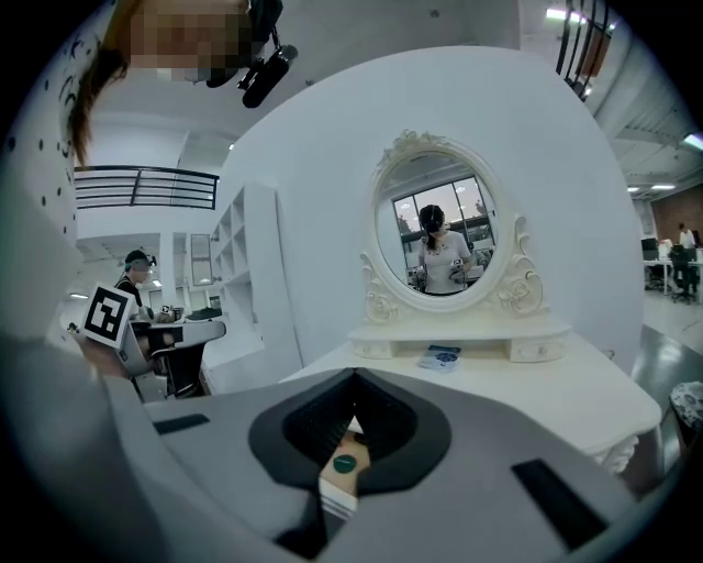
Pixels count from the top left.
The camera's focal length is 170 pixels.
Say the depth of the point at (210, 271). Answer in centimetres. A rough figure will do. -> I'd say 144 centimetres.
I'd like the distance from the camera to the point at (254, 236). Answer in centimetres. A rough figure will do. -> Its depth is about 97 centimetres.
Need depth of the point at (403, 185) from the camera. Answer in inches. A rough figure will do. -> Close to 23 inches.
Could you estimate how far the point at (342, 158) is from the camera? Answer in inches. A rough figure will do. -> Roughly 29 inches from the viewpoint.
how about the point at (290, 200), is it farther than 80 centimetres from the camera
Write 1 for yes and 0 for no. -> 1
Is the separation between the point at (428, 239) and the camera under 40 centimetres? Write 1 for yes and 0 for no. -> 0
